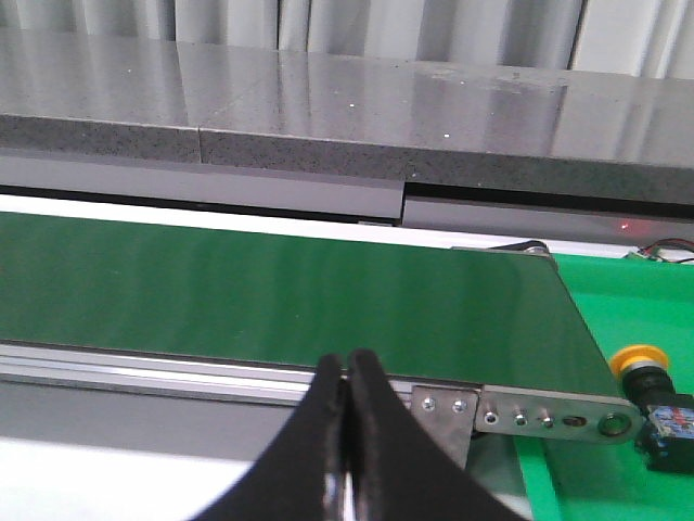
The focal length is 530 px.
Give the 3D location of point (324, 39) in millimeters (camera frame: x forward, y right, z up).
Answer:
(1082, -37, 420)

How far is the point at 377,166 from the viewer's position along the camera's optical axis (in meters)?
0.561

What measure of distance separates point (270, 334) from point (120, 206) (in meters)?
0.379

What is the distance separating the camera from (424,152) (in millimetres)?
550

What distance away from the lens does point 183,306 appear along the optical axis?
12.72 inches

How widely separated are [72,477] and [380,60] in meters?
0.910

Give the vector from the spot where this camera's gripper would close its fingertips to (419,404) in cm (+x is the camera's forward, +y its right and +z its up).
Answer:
(16.7, 3.7, -5.1)

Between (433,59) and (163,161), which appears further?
(433,59)

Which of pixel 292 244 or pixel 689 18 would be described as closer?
pixel 292 244

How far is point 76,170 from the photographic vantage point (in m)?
0.605

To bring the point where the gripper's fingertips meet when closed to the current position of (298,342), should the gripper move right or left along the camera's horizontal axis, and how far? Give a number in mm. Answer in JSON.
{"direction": "left", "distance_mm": 28}

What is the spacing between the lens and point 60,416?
32.0cm

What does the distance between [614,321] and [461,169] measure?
20.5 centimetres

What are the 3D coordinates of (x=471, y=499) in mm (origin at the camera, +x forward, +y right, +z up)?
(64, 15, -30)

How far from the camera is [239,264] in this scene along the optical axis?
1.212ft

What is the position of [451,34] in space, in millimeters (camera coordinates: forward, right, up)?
(1092, 220, 434)

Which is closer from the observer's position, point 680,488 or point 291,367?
point 291,367

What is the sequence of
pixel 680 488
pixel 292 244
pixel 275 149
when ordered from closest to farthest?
pixel 680 488
pixel 292 244
pixel 275 149

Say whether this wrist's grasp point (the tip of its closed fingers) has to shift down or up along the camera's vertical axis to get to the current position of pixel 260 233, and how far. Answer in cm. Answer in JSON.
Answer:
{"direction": "up", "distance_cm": 4.3}

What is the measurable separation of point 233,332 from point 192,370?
3.1 centimetres

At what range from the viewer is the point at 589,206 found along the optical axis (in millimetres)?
586

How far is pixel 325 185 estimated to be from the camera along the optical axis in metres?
0.591

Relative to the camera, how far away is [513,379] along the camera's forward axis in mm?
282

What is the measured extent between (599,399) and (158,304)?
250 millimetres

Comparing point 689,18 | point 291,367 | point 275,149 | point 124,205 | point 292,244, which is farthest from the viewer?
point 689,18

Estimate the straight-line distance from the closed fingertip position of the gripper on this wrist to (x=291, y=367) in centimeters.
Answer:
17.3
